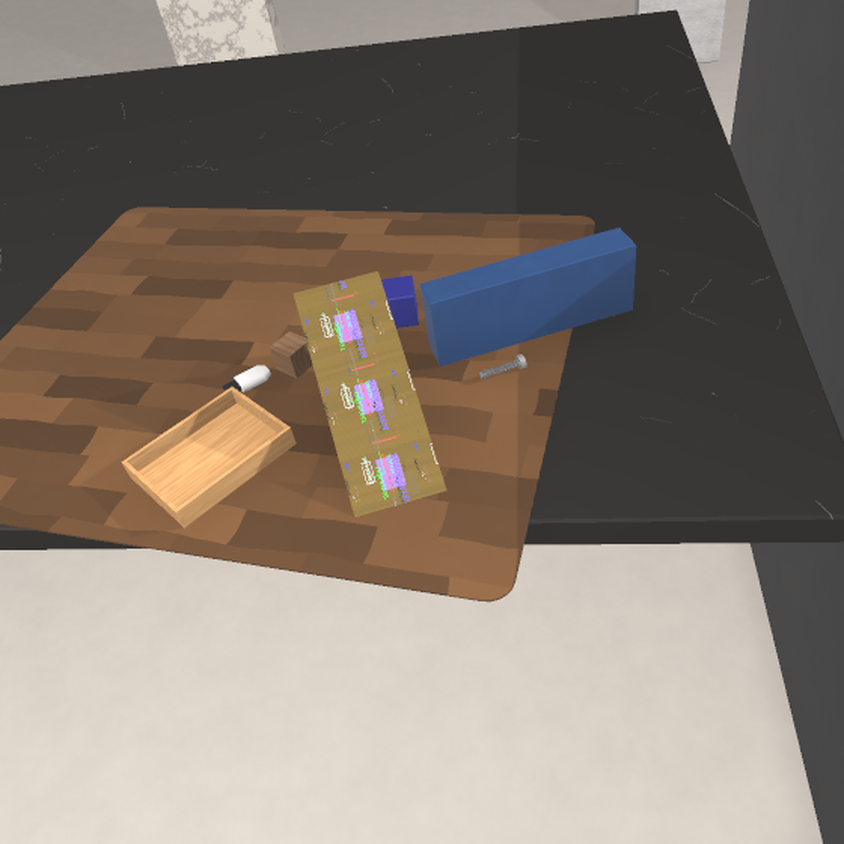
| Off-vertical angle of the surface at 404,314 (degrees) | 0 deg |
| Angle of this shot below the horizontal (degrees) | 44 deg |
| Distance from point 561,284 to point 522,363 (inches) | 2.8 inches |
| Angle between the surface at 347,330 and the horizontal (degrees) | 29 deg |
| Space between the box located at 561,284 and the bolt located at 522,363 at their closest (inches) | 0.9 inches |
